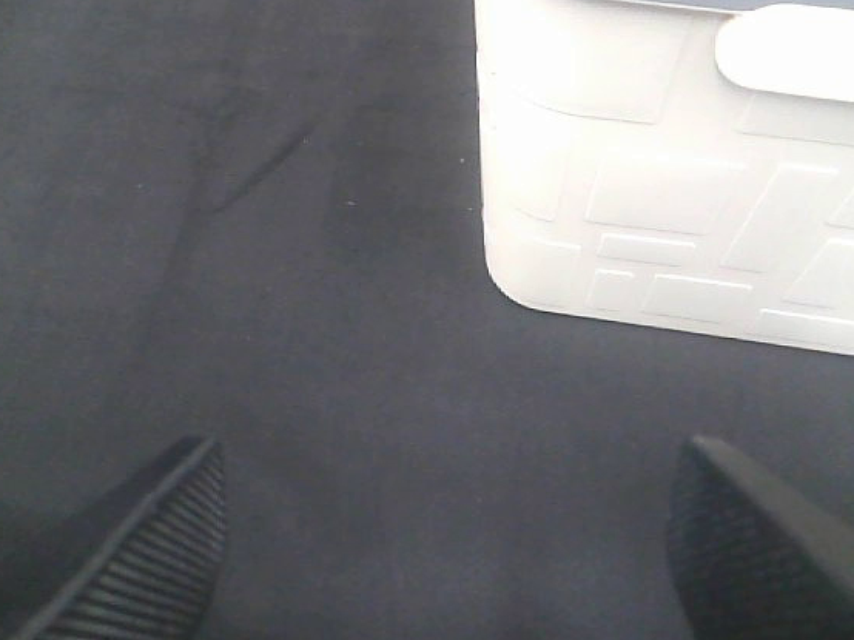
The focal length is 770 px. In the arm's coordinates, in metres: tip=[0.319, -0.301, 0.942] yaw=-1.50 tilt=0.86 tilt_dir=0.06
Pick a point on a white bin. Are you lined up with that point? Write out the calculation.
White bin: pixel (708, 148)
Going straight down, the gripper lands at: (423, 625)
Error right in the image ≈ 0.088 m
Error up in the image ≈ 0.130 m
Image right, in the arm's axes = (cos(yaw), sin(yaw)) = (cos(-1.50), sin(-1.50)) = (0.071, -0.997)
Image up, in the arm's axes = (-sin(yaw), cos(yaw)) = (0.997, 0.071)
Move = error right * image right + error up * image up = 0.088 * (0.071, -0.997) + 0.130 * (0.997, 0.071) = (0.136, -0.079) m
Goal = tip + move = (0.319, -0.301) + (0.136, -0.079) = (0.455, -0.380) m
Distance to move = sqrt(0.136^2 + (-0.079)^2) = 0.157 m
Lined up (within 0.02 m)? 0.157 >= 0.02, so no
